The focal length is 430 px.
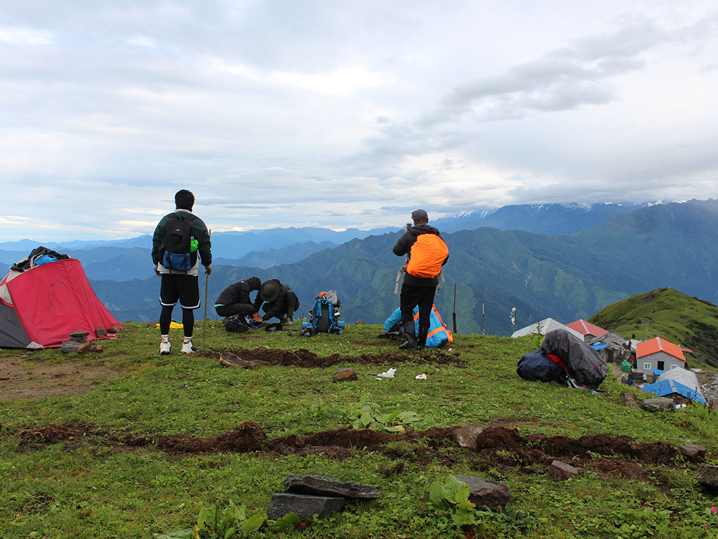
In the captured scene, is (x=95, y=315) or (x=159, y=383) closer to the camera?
(x=159, y=383)

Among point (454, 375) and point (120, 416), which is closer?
point (120, 416)

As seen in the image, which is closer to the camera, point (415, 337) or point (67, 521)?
point (67, 521)

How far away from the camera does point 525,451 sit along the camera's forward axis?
4677 millimetres

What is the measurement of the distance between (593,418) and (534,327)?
5266 cm

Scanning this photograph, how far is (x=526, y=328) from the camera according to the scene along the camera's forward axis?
62.2 meters

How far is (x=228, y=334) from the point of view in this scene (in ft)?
44.2

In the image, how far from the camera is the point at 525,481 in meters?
4.13

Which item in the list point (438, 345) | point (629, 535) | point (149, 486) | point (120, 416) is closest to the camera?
point (629, 535)

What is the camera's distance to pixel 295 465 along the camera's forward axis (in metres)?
4.42

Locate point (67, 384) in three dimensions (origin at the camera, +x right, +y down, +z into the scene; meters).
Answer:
(-5.17, 2.05, 7.73)

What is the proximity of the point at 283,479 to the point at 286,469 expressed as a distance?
0.20 metres

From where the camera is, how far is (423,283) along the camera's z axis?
1088cm

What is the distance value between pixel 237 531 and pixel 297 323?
12.8 metres

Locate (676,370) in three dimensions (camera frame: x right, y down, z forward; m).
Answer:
(48.18, 15.40, 64.43)

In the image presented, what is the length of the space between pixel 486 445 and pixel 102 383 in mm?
6704

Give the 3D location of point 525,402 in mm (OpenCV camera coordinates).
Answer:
(2710, 2168, 6957)

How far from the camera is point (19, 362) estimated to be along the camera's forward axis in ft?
30.8

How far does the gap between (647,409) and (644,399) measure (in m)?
0.69

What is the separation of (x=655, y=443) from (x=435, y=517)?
3249 millimetres

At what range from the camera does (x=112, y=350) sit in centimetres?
1048

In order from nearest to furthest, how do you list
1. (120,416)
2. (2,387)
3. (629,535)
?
1. (629,535)
2. (120,416)
3. (2,387)

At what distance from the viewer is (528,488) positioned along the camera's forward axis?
13.0ft
